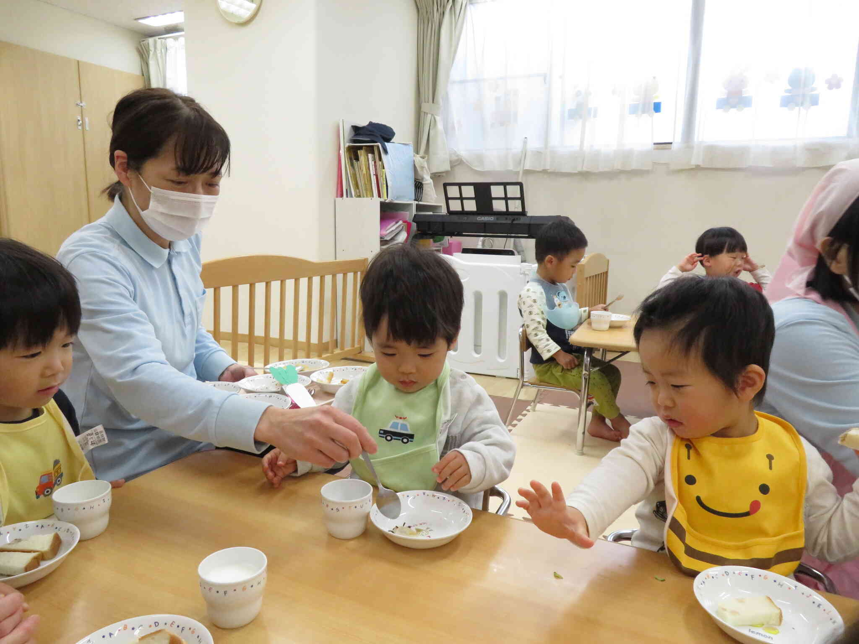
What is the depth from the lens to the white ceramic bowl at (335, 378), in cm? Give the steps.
Opposite edges: (313, 384), (367, 367)
Physical size parallel to the image plane ≈ 15.1 cm
Apparent size = √((367 − 313)² + (384 − 367)²) = 57 px
Focal length ≈ 570 px
Distance = focal length × physical size / apparent size = 570 × 15.1 / 57 = 151.0 cm
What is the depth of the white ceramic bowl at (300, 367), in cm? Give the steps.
Opposite edges: (264, 367), (328, 367)
Physical size parallel to the image plane ≈ 19.3 cm
Apparent size = 328 − 264 = 64 px
Distance = focal length × physical size / apparent size = 570 × 19.3 / 64 = 171.9 cm
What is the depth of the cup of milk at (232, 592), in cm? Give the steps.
Opposite edges: (232, 547), (232, 628)
Physical size parallel to the image plane ≈ 8.7 cm
Apparent size = 628 − 547 = 81 px
Distance = focal length × physical size / apparent size = 570 × 8.7 / 81 = 61.2 cm
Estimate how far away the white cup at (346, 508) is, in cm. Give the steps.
Opposite edges: (346, 478), (346, 539)
Physical size parallel to the image plane ≈ 8.6 cm
Apparent size = 539 − 478 = 61 px
Distance = focal length × physical size / apparent size = 570 × 8.6 / 61 = 80.4 cm
